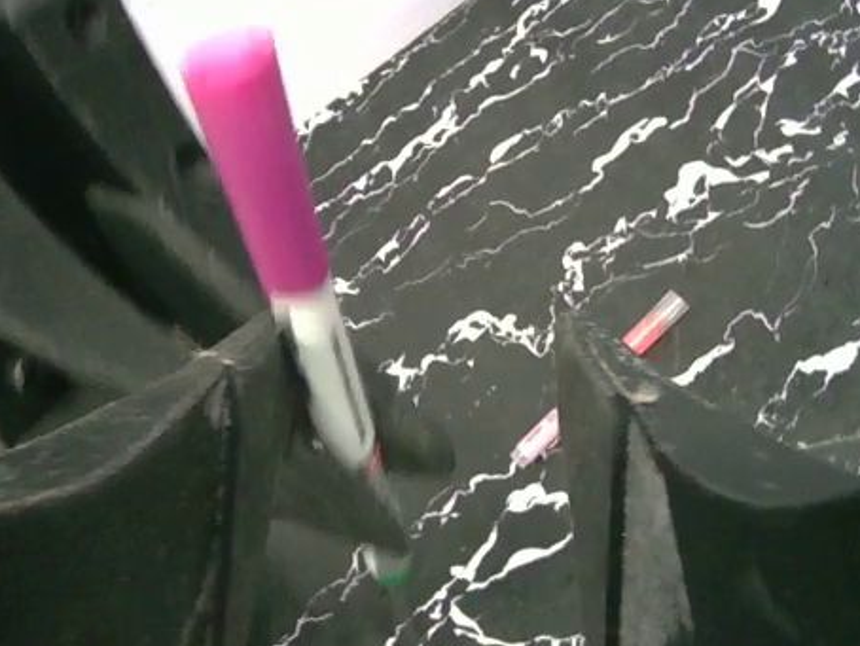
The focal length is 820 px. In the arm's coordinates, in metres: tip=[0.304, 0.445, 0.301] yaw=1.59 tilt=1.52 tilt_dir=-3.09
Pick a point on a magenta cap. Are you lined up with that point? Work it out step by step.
Magenta cap: pixel (232, 65)
Spot straight below the gripper: (422, 327)
Gap right in the image: about 0.009 m, ignoring height (the point only appears left of the landing spot because of the viewpoint)
Gap up in the image: about 0.000 m
Image right, in the arm's axes = (cos(yaw), sin(yaw)) = (cos(1.59), sin(1.59)) = (-0.019, 1.000)
Image up, in the arm's axes = (-sin(yaw), cos(yaw)) = (-1.000, -0.019)
Move = gap right * image right + gap up * image up = 0.009 * (-0.019, 1.000) + 0.000 * (-1.000, -0.019) = (0.000, 0.009) m
New position = tip + move = (0.304, 0.445) + (0.000, 0.009) = (0.304, 0.454) m
Length of the move = sqrt(0.000^2 + 0.009^2) = 0.009 m
Lined up (within 0.02 m)? 0.009 < 0.02, so yes
